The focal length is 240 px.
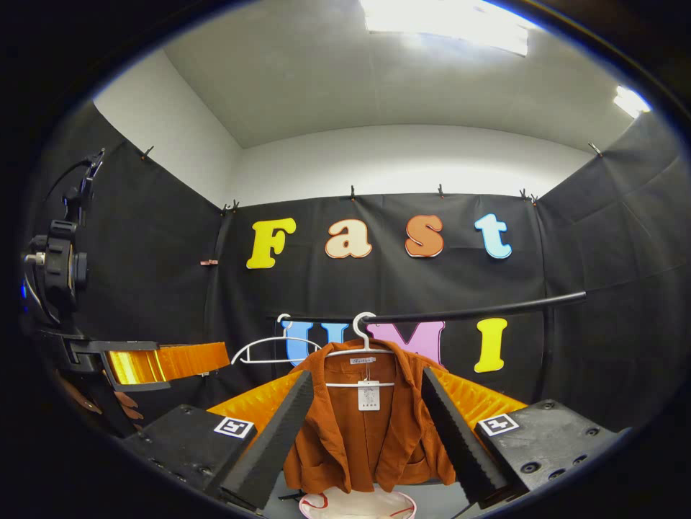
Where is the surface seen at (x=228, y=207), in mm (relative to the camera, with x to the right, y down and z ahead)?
(-813, -409, 1412)

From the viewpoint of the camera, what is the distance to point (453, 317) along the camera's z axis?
33.1cm

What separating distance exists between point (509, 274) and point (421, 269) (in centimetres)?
47.3

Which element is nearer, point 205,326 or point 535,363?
point 535,363

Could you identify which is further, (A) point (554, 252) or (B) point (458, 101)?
(B) point (458, 101)

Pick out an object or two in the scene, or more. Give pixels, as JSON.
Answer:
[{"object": "spare hanger", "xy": [273, 346]}]

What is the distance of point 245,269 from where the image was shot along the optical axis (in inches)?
46.56

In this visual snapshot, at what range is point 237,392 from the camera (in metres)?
0.933

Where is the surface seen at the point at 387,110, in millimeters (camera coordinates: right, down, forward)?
(379, -1705, 1839)

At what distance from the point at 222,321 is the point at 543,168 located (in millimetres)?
3145

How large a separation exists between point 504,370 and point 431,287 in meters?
0.590

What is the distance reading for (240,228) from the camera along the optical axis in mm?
1302

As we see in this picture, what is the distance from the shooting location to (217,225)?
1298 mm

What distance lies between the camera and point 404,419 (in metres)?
0.369

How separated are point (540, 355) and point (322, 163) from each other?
87.63 inches

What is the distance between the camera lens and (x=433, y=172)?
167.7 centimetres

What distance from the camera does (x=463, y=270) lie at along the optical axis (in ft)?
3.277
